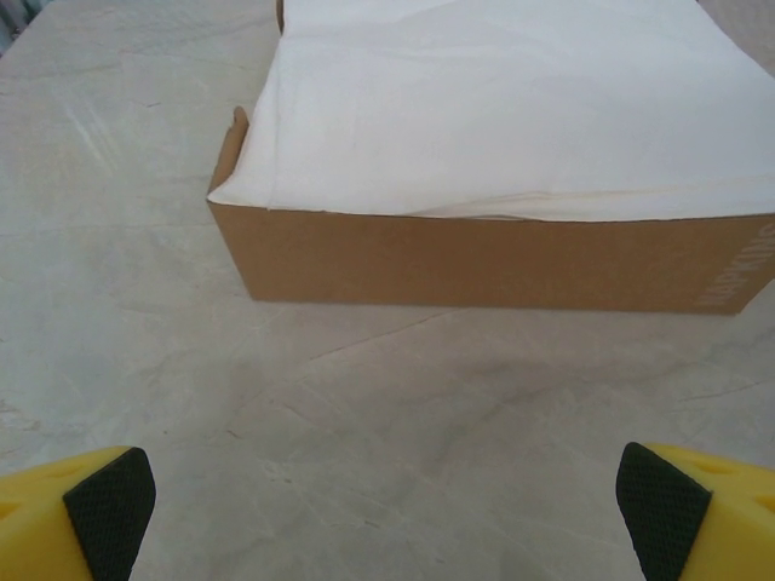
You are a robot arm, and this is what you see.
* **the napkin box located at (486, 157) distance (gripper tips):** 0.109 metres
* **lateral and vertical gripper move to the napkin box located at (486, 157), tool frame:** 0.035 metres right / 0.043 metres up
